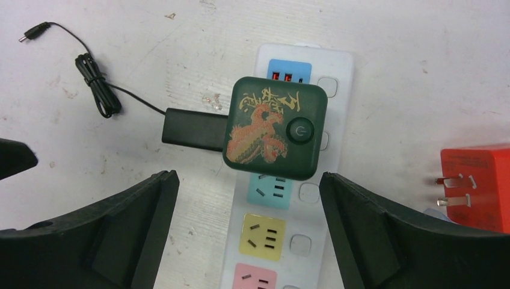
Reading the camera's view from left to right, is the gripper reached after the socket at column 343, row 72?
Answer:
no
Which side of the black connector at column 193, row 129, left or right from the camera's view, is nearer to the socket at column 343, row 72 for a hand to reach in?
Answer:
right
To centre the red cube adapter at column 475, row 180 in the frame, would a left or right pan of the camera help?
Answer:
right
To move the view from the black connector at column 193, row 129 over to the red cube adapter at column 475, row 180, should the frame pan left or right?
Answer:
right
